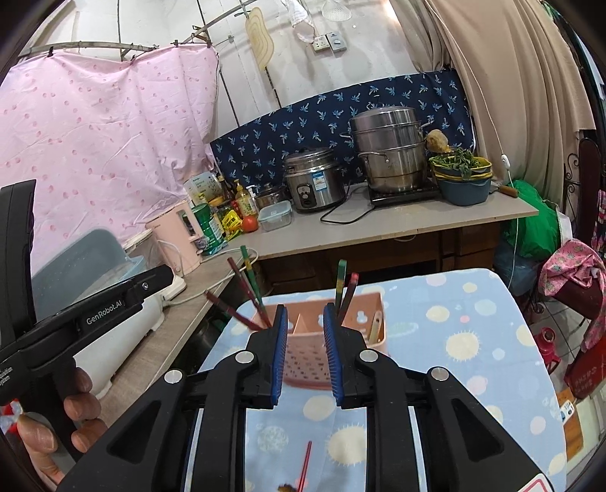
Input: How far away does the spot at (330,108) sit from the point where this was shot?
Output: 1.002 m
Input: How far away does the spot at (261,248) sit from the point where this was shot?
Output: 0.855 m
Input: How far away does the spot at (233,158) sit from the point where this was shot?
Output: 1.262 m
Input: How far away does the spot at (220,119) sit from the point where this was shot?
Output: 1.224 m
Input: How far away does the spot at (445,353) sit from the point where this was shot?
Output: 0.311 m
